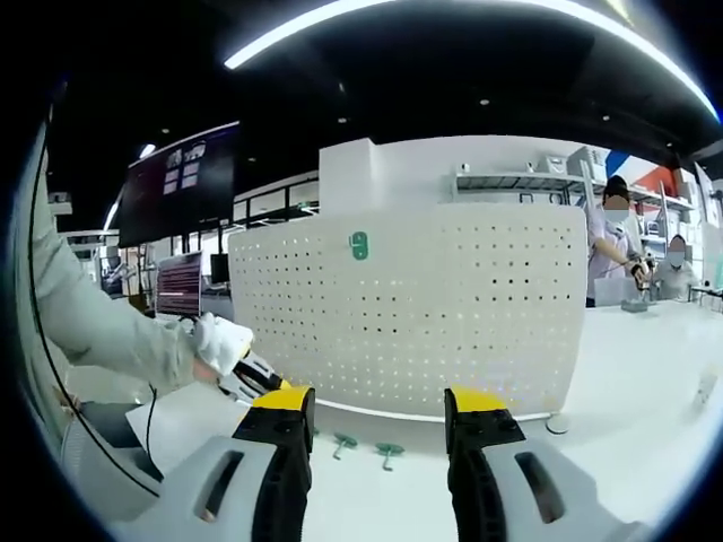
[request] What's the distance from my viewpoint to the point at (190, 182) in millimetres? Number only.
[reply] 550
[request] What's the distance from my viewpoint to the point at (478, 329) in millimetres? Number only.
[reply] 334
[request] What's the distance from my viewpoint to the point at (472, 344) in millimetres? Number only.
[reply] 339
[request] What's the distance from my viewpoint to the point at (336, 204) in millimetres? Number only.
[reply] 2862
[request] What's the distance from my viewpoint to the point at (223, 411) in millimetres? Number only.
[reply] 372
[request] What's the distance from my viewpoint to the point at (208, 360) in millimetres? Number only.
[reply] 232
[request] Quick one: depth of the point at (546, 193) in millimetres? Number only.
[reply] 2258
